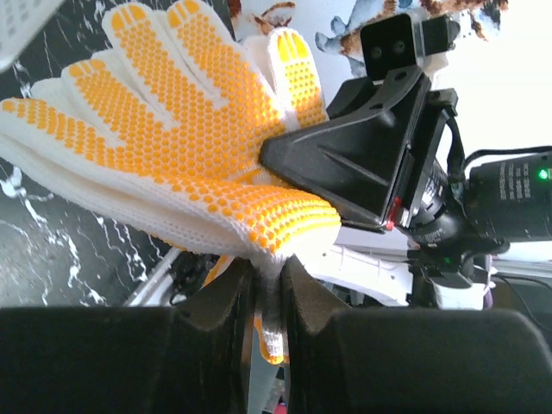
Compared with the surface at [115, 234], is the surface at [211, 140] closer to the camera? Yes
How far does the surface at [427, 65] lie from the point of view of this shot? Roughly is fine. 0.23 meters
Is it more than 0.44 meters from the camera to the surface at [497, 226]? No
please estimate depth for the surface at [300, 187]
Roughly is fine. 0.17 meters
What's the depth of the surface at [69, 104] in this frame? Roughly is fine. 0.14 meters
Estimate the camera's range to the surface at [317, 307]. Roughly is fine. 0.08 meters
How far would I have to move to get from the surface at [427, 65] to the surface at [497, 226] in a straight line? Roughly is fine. 0.13 meters
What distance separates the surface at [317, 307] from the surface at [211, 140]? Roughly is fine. 0.10 meters
